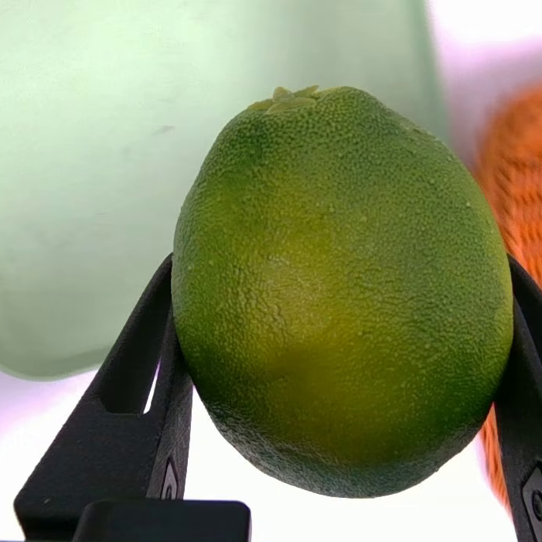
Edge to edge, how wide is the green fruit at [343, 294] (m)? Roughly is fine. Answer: Close to 0.06 m.
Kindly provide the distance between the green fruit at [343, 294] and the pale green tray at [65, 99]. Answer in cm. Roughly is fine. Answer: roughly 22 cm
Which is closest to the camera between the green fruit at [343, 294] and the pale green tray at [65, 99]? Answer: That would be the green fruit.
